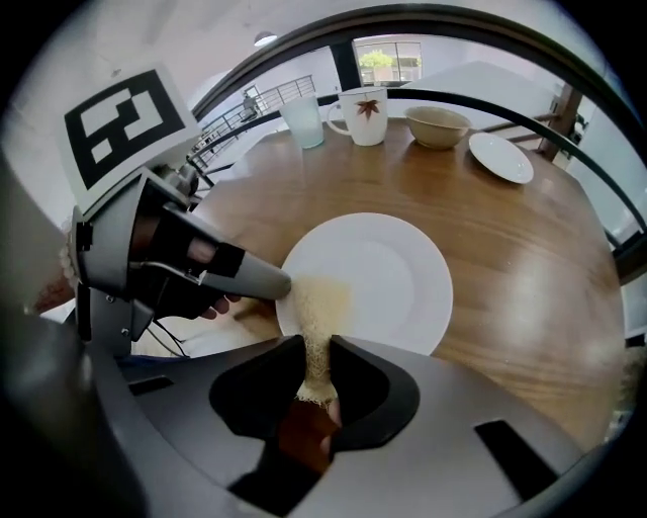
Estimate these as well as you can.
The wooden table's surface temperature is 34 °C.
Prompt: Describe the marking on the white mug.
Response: The white mug has a reddish-brown leaf printed on its side.

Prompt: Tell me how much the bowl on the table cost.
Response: Can't tell from the photo.

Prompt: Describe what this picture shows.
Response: A gripper holds a pale yellow, spongy item over a white plate on a wooden table, with a cup, a mug, a bowl and a smaller plate further back.

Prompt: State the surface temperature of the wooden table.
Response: 34 °C

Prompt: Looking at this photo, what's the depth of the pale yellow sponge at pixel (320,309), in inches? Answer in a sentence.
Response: In camera coordinates, the pale yellow sponge at pixel (320,309) has a depth of 4 in.

